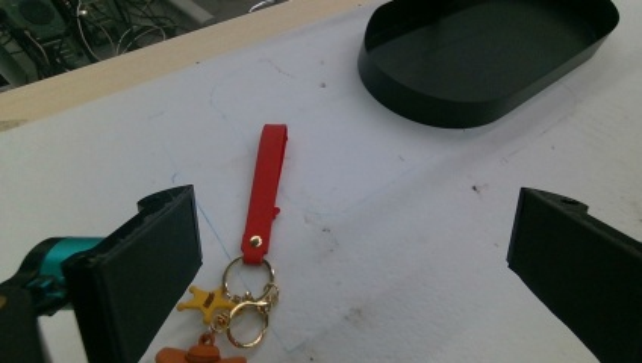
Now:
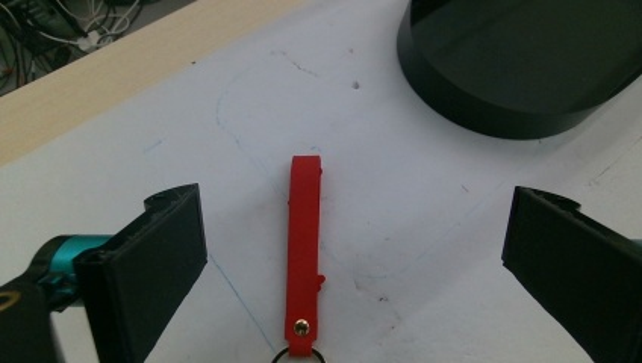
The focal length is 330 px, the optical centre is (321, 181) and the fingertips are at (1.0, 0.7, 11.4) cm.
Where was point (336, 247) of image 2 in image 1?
[292, 191]
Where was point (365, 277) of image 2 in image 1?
[313, 214]
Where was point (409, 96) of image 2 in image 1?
[364, 94]
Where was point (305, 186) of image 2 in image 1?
[271, 143]
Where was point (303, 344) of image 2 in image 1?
[255, 254]
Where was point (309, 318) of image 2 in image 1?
[263, 236]
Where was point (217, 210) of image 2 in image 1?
[200, 161]
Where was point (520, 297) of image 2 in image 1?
[438, 235]
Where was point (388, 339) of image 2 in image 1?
[326, 258]
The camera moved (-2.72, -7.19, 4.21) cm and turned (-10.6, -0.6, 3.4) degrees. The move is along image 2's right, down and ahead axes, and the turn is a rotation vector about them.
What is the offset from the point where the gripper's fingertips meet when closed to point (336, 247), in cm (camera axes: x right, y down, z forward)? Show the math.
In image 1: (292, 191)
Lens distortion: small
Without the rotation = (292, 191) rotated by (10.6, 0.6, -3.4) degrees = (294, 131)
Disparity in y = 131 - 247 = -116 px
Pixels from centre = 131 - 181 = -50 px
Depth = (focal length * move down - pixels from centre * move ahead) / disparity = (330 * (-7.19) - (-50) * 4.21) / (-116) = (-2372.7 - (-210.5)) / (-116) = -2162.2 / (-116) = 18.6 cm
Right of the camera = (x - centre x) * depth / focal length = (336 - 321) * 18.6 / 330 = 0.8 cm
Down from the camera = (y - centre y) * depth / focal length = (247 - 181) * 18.6 / 330 = 3.7 cm
Offset = (right, down, depth) - fingertips = (0.8, 3.7, 18.6) - (1.0, 0.7, 11.4) = (-0.2, 3.0, 7.2) cm
Between the fingers? no
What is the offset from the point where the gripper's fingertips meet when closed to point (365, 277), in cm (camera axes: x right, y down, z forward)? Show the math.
In image 1: (313, 214)
Lens distortion: small
Without the rotation = (313, 214) rotated by (10.6, 0.6, -3.4) degrees = (317, 153)
Disparity in y = 153 - 277 = -124 px
Pixels from centre = 153 - 181 = -28 px
Depth = (focal length * move down - pixels from centre * move ahead) / disparity = (330 * (-7.19) - (-28) * 4.21) / (-124) = (-2372.7 - (-117.88)) / (-124) = -2254.82 / (-124) = 18.2 cm
Right of the camera = (x - centre x) * depth / focal length = (365 - 321) * 18.2 / 330 = 2.4 cm
Down from the camera = (y - centre y) * depth / focal length = (277 - 181) * 18.2 / 330 = 5.3 cm
Offset = (right, down, depth) - fingertips = (2.4, 5.3, 18.2) - (1.0, 0.7, 11.4) = (1.4, 4.6, 6.8) cm
Between the fingers? no
